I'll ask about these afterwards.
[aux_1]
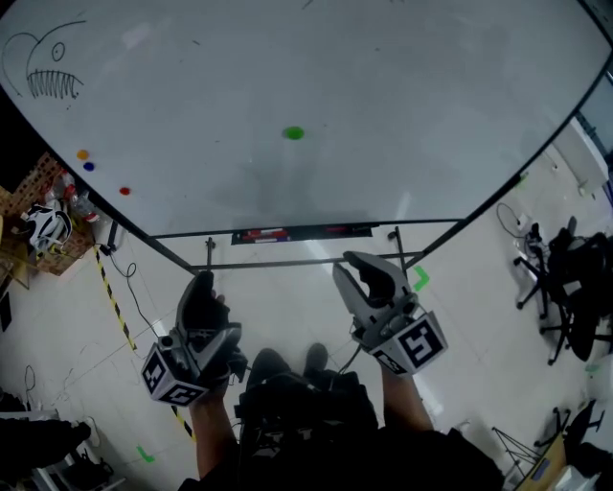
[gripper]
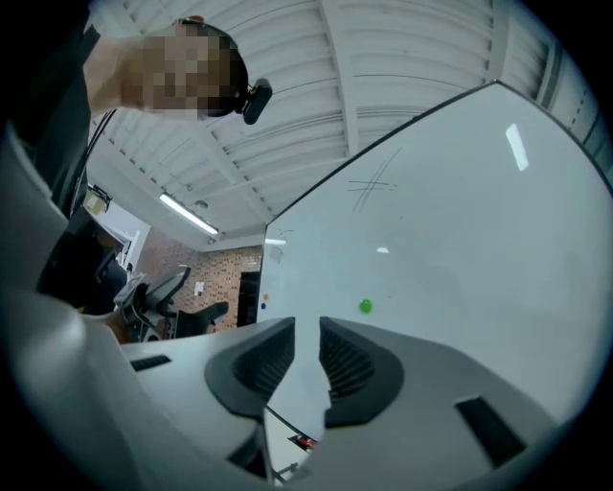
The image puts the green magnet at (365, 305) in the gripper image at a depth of 29.1cm.
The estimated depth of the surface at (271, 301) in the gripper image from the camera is 56.2cm.
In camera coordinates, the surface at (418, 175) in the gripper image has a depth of 27.1cm.
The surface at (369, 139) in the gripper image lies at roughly 131.3cm from the camera.
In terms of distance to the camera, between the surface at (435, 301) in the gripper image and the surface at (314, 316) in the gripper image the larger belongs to the surface at (314, 316) in the gripper image.
